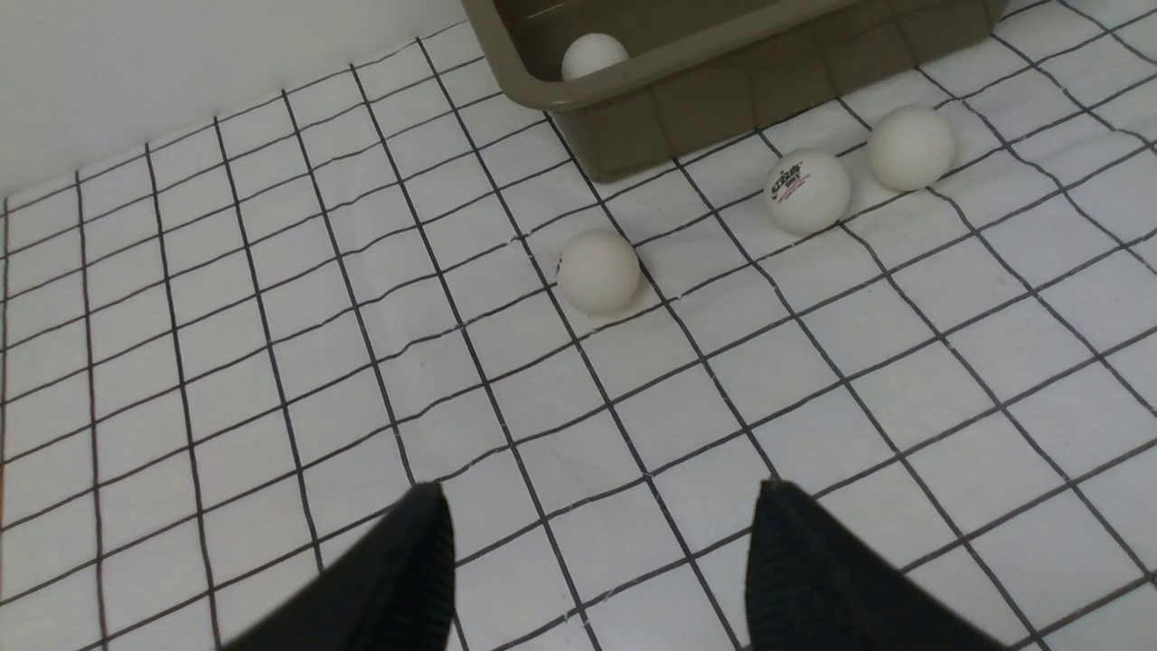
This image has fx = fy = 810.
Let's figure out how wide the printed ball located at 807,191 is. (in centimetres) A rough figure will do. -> 4 centimetres
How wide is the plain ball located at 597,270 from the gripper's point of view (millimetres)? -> Approximately 40 millimetres.
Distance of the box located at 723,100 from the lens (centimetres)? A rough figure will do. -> It's 41 centimetres away.
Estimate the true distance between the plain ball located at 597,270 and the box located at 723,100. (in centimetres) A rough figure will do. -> Approximately 12 centimetres.
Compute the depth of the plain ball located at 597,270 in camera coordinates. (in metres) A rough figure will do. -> I'd estimate 0.38 metres.
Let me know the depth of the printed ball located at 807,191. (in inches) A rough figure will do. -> It's roughly 15 inches from the lens.
